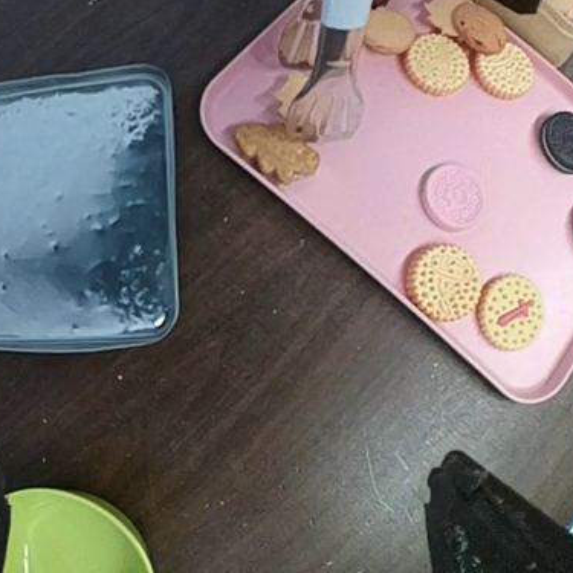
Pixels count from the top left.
Operator: Is the pink tray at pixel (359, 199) rightward of where the gripper currently is?
Robot: Yes.
Operator: How far must I push the gripper forward so the fingertips line up with the pink tray?
Robot: Estimated 9.1in.
